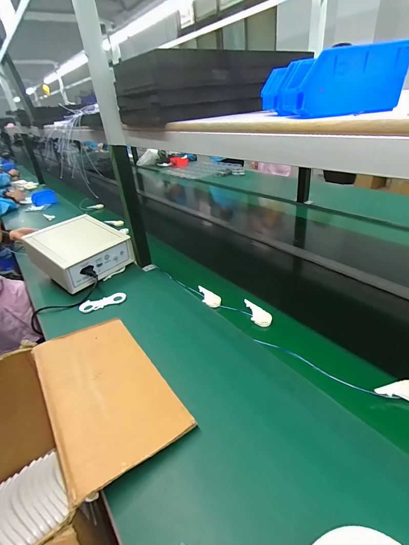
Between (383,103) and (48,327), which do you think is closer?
(383,103)

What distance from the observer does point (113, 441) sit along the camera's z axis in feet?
1.494

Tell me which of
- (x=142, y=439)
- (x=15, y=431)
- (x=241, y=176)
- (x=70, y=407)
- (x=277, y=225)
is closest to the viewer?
(x=142, y=439)

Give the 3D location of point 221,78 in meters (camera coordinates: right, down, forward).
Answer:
(0.037, -0.423, 0.622)

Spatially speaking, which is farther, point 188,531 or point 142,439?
point 142,439

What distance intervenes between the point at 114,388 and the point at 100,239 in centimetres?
74.9

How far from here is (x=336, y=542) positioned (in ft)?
1.045

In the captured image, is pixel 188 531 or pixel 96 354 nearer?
pixel 188 531

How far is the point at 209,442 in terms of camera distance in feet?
1.540

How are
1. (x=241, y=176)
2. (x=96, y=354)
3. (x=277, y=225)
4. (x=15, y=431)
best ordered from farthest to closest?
(x=277, y=225), (x=241, y=176), (x=15, y=431), (x=96, y=354)

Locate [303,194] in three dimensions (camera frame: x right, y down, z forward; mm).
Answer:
(470, -370, 1360)

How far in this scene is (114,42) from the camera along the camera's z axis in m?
2.211

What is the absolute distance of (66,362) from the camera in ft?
1.952

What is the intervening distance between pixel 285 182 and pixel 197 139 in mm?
917

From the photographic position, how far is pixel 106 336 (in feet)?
2.261

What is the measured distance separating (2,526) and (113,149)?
3.302ft

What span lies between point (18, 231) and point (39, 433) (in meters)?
0.834

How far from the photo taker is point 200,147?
1.541 m

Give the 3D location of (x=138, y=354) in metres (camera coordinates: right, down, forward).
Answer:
(-0.146, 0.182, 0.632)

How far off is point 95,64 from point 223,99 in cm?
33.8

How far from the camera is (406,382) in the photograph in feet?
1.705

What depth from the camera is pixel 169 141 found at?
4.722 ft

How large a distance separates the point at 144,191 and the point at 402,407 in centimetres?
261.7
